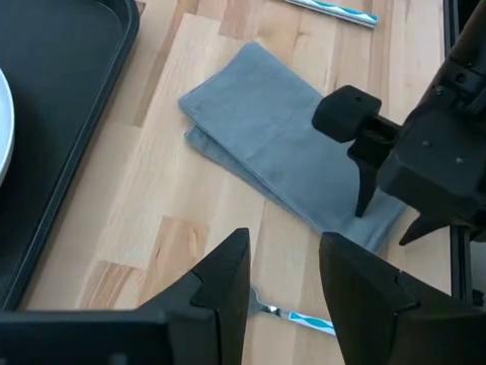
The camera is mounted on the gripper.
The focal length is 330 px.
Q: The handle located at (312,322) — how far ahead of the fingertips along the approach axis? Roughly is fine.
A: 5 in.
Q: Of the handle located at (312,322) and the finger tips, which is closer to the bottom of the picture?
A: The handle located at (312,322).
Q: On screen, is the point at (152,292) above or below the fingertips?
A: Below.
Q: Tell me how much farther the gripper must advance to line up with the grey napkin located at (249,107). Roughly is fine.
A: 10 in.
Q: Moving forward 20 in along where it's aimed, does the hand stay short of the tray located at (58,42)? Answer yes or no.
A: No.
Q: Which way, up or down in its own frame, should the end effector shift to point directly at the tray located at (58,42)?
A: Up.
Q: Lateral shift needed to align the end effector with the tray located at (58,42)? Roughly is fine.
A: Left 9 in.
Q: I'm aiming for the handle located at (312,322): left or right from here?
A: Right.
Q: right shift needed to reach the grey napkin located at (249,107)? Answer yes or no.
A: No.
